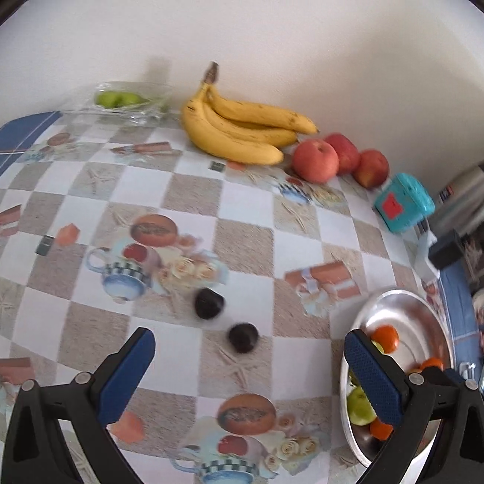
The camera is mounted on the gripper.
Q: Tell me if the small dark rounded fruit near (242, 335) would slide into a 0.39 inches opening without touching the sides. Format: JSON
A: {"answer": false}
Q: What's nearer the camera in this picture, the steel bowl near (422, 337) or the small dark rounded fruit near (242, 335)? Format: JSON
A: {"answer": "small dark rounded fruit"}
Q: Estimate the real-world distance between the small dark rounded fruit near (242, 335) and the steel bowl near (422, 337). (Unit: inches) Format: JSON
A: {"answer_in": 10.9}
